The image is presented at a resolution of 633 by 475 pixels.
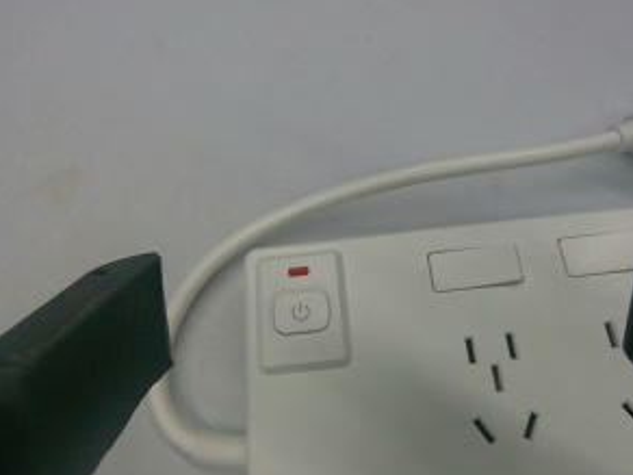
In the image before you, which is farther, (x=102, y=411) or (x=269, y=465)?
(x=269, y=465)

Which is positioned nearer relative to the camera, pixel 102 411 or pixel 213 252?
pixel 102 411

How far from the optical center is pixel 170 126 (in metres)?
0.222

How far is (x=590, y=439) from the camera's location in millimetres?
130

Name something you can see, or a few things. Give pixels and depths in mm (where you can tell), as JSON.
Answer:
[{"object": "white power strip", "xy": [543, 358], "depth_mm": 140}, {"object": "short white cable", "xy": [347, 196]}]

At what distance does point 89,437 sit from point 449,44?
0.714 feet

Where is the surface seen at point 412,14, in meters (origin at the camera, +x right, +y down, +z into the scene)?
(0.049, -0.112, 0.233)

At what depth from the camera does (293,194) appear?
20.1cm

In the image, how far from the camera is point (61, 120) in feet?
0.758

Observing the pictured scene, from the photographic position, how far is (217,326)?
0.183m

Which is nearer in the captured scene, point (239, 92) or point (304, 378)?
point (304, 378)

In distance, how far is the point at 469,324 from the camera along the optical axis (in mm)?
147

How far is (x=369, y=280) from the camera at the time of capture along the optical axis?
0.156 meters

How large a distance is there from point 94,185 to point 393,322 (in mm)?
147

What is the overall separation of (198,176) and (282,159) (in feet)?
0.123

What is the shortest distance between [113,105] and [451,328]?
18.7 centimetres

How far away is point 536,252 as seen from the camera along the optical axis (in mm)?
153

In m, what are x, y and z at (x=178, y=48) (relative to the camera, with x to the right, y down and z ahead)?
(-0.068, -0.095, 0.241)
